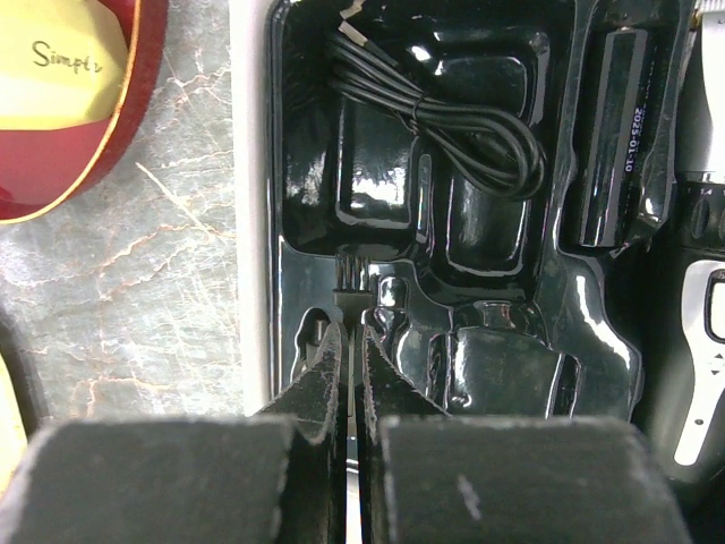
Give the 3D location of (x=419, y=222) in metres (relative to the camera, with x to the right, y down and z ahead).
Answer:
(0.024, -0.020, 0.179)

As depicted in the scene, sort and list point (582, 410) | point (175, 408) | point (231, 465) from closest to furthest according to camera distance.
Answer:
point (231, 465), point (582, 410), point (175, 408)

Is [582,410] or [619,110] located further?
[582,410]

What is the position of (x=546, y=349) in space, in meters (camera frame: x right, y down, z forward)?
(0.067, 0.028, 0.159)

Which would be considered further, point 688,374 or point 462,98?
point 462,98

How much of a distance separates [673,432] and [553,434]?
15.8cm

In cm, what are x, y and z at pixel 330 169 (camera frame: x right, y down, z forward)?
(-1.4, -4.9, 21.0)

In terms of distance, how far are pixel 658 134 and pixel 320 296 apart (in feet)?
0.422

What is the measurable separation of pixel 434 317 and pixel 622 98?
9.4 centimetres

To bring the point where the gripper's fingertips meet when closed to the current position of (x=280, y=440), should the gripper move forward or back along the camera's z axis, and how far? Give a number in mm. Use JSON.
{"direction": "back", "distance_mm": 115}

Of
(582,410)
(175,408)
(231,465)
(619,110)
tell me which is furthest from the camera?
(175,408)

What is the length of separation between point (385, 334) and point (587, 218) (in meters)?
0.084

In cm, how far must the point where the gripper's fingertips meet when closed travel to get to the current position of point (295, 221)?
6.3

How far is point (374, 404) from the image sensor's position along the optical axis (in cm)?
8.3

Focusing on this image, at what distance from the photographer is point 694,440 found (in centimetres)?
15.0

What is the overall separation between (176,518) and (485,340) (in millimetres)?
152

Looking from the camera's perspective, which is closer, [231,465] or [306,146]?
[231,465]

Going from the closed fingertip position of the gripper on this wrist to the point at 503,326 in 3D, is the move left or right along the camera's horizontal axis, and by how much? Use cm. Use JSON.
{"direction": "right", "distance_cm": 5.5}

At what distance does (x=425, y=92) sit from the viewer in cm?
17.5

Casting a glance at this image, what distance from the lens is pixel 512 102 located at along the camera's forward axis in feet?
0.589

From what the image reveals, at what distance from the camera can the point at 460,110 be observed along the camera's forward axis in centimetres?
16.1

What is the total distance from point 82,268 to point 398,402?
305 mm

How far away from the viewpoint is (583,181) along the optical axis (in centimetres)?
14.2

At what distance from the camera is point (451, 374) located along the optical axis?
0.576ft

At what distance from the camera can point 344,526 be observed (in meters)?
0.073

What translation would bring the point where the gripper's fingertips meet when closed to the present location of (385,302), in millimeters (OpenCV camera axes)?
(12, -9, 25)

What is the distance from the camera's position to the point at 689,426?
149 mm
